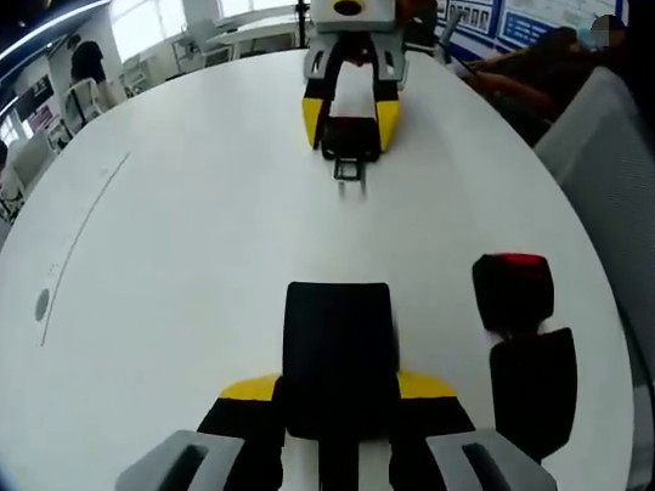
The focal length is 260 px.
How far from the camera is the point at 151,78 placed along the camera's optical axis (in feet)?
8.71

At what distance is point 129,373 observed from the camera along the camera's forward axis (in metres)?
0.12

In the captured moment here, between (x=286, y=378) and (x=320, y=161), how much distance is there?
0.18 meters

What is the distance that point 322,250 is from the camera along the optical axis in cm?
17.1

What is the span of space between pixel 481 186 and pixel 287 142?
0.19 metres

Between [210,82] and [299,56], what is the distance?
0.681 feet

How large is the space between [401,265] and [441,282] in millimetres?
29

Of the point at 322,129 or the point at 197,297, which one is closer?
the point at 197,297

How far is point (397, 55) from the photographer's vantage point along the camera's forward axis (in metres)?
0.19

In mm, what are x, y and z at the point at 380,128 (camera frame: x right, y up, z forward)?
(47, 105, 209)

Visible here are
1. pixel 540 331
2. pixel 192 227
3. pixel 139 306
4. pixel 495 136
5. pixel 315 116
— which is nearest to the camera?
pixel 540 331

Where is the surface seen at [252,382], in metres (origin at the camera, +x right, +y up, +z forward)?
(-0.031, -0.055, 0.091)

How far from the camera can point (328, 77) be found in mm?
212

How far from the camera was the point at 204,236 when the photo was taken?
7.22 inches

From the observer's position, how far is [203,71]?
510mm

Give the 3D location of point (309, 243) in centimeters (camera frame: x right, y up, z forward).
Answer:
(-1.2, 0.1, 17.5)

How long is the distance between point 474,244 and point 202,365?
20.1cm

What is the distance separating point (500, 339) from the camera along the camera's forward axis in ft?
0.41

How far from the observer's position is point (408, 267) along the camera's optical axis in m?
0.16

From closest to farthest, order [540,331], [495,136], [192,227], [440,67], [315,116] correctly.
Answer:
[540,331] < [192,227] < [315,116] < [495,136] < [440,67]

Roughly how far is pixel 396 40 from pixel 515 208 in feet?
0.64

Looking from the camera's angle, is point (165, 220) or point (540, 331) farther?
point (165, 220)

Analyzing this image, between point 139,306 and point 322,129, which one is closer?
point 139,306
